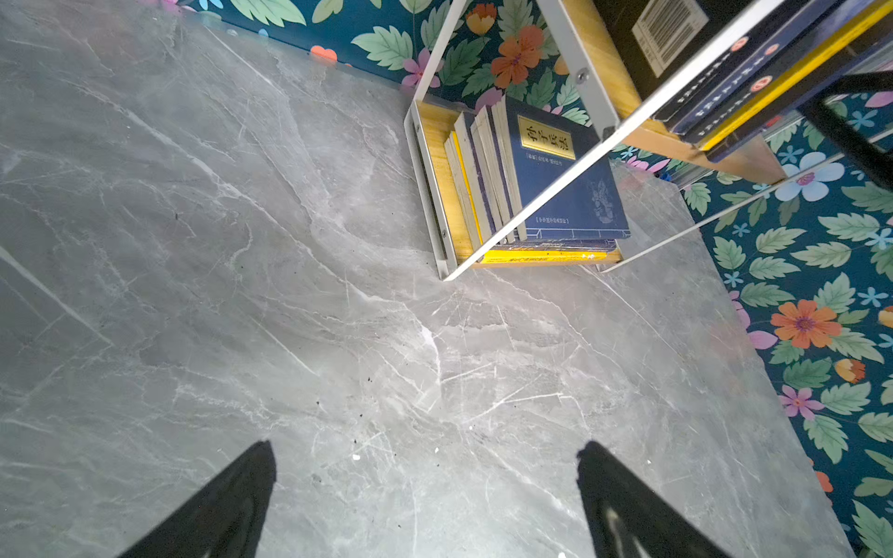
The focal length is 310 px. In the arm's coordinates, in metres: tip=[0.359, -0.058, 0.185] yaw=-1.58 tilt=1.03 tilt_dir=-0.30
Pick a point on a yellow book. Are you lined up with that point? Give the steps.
Yellow book: pixel (739, 119)
Going straight down, the gripper lands at: (325, 465)
Offset right in the picture ≈ 0.175 m
Offset up in the picture ≈ 0.168 m
Picture right, in the arm's axes = (cos(yaw), sin(yaw)) = (cos(-1.58), sin(-1.58)) = (-0.009, -1.000)
Picture up, in the arm's axes = (-sin(yaw), cos(yaw)) = (1.000, -0.009)
Move = offset right × picture right + offset up × picture up = 0.175 × (-0.009, -1.000) + 0.168 × (1.000, -0.009) = (0.166, -0.177) m
Goal = tip + move = (0.359, -0.058) + (0.166, -0.177) = (0.525, -0.235) m
Distance to move = √(0.166² + (-0.177)²) = 0.243 m
Lined up (within 0.02 m)? 0.243 ≥ 0.02, so no
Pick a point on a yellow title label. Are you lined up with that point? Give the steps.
Yellow title label: pixel (544, 138)
Going straight down, the gripper lands at: (325, 465)
Offset right in the picture ≈ 0.159 m
Offset up in the picture ≈ 0.277 m
Picture right, in the arm's axes = (cos(yaw), sin(yaw)) = (cos(-1.58), sin(-1.58)) = (-0.009, -1.000)
Picture up, in the arm's axes = (-sin(yaw), cos(yaw)) = (1.000, -0.009)
Move = offset right × picture right + offset up × picture up = 0.159 × (-0.009, -1.000) + 0.277 × (1.000, -0.009) = (0.276, -0.161) m
Goal = tip + move = (0.359, -0.058) + (0.276, -0.161) = (0.635, -0.219) m
Distance to move = √(0.276² + (-0.161)²) = 0.320 m
Lined up (within 0.02 m)? 0.320 ≥ 0.02, so no
